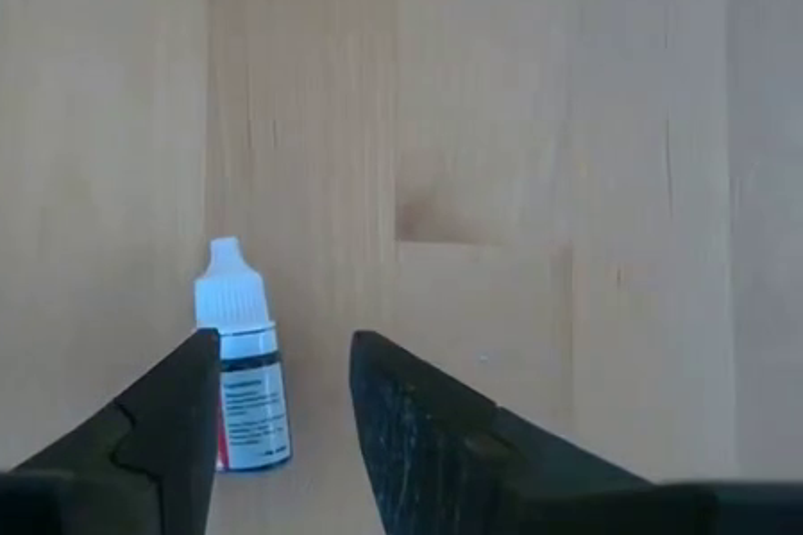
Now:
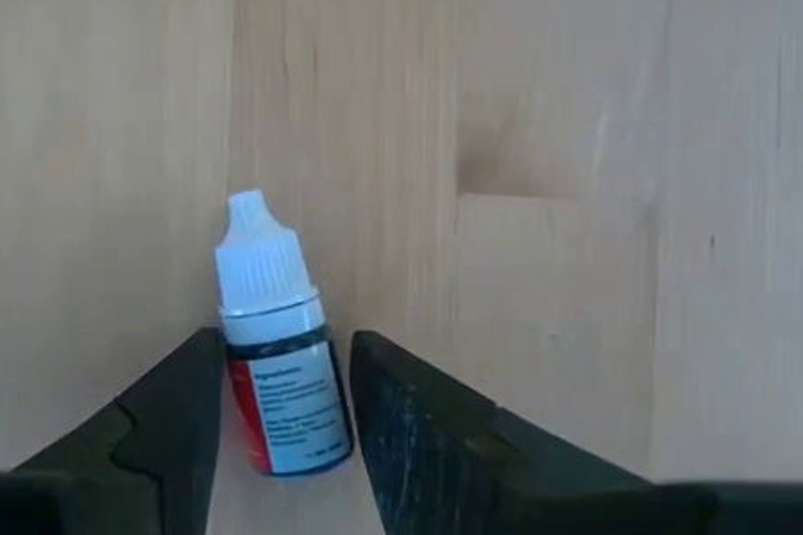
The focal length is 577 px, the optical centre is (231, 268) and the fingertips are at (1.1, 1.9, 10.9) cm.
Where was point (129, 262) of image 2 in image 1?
[124, 294]
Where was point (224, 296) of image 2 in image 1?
[199, 319]
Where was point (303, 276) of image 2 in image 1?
[263, 309]
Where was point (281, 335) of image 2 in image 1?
[244, 354]
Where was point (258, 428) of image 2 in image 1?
[222, 430]
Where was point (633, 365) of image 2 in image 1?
[555, 382]
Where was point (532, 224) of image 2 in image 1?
[460, 265]
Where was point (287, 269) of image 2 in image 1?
[250, 302]
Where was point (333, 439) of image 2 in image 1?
[280, 442]
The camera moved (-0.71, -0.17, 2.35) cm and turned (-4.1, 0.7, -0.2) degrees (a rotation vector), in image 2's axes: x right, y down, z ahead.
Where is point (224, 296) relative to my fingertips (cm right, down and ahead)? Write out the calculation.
Same point in image 1: (199, 319)
Lens distortion: small
Corrected for the turn = (199, 319) rotated by (4.1, -0.7, 0.2) degrees = (192, 277)
Parallax in x = 192 − 224 = -32 px
Pixels from centre = 192 − 231 = -39 px
Depth = (focal length × move right − pixels from centre × move ahead) ÷ parallax = (577 × (-0.71) − (-39) × 2.35) ÷ (-32) = (-409.67 − (-91.65)) ÷ (-32) = -318.02 ÷ (-32) = 9.9 cm
Right of the camera = (x − centre x) × depth ÷ focal length = (224 − 231) × 9.9 ÷ 577 = -0.1 cm
Down from the camera = (y − centre y) × depth ÷ focal length = (296 − 268) × 9.9 ÷ 577 = 0.5 cm
From the fingertips = (right, down, depth) − fingertips = (-0.1, 0.5, 9.9) − (1.1, 1.9, 10.9) = (-1.2, -1.4, -1.0) cm
Between the fingers? maybe
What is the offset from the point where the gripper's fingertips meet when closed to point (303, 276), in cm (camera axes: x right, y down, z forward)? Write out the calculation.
Same point in image 1: (263, 309)
Lens distortion: small
Corrected for the turn = (263, 309) rotated by (4.1, -0.7, 0.2) degrees = (256, 268)
Parallax in x = 256 − 303 = -47 px
Pixels from centre = 256 − 231 = 25 px
Depth = (focal length × move right − pixels from centre × move ahead) ÷ parallax = (577 × (-0.71) − 25 × 2.35) ÷ (-47) = (-409.67 − 58.75) ÷ (-47) = -468.42 ÷ (-47) = 10.0 cm
Right of the camera = (x − centre x) × depth ÷ focal length = (303 − 231) × 10.0 ÷ 577 = 1.2 cm
Down from the camera = (y − centre y) × depth ÷ focal length = (276 − 268) × 10.0 ÷ 577 = 0.1 cm
From the fingertips = (right, down, depth) − fingertips = (1.2, 0.1, 10.0) − (1.1, 1.9, 10.9) = (0.1, -1.8, -0.9) cm
Between the fingers? no
